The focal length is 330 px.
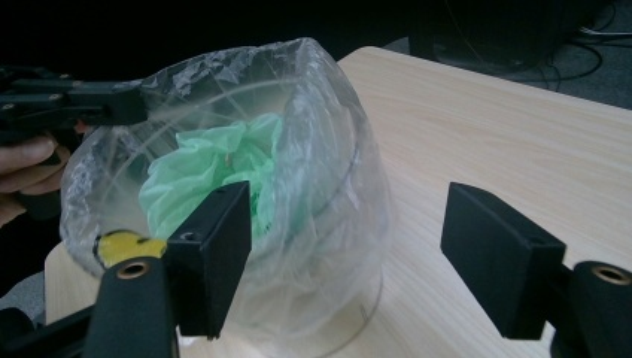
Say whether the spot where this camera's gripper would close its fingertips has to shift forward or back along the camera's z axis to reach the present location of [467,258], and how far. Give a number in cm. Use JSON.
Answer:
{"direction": "back", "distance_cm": 2.6}

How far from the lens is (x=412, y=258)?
11.33 inches

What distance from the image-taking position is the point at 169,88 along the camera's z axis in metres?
0.225

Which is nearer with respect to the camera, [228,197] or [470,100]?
[228,197]

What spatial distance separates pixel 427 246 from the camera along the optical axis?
0.291 meters

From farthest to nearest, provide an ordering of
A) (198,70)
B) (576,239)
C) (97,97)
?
(576,239), (198,70), (97,97)

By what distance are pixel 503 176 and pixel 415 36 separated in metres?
1.392

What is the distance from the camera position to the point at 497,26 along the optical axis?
1.376 meters

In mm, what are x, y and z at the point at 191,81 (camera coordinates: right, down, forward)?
(-88, -69, 230)

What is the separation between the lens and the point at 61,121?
201mm

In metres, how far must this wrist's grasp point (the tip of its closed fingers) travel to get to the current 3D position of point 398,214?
0.226

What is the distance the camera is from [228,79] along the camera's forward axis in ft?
0.779

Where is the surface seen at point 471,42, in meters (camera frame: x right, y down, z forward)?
(0.716, -0.625, 1.476)

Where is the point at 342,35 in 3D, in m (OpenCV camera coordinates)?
(0.104, -0.563, 1.265)

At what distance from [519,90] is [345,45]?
1005 mm

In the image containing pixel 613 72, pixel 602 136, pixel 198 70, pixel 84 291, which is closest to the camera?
pixel 198 70

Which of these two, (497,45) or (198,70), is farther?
(497,45)

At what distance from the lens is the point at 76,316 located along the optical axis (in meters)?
0.060

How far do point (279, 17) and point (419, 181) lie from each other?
949 mm

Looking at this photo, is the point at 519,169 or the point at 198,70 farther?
the point at 519,169

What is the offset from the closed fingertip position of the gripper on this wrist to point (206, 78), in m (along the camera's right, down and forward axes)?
(-0.088, -0.079, 0.121)

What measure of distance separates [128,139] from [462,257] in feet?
0.732

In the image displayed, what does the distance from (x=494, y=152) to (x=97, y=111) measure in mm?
357

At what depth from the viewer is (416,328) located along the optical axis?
9.73 inches

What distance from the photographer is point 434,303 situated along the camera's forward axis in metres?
0.256

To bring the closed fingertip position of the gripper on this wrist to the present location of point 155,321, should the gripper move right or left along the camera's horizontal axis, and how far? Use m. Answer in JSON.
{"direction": "left", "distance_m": 0.034}

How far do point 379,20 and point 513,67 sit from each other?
666 mm
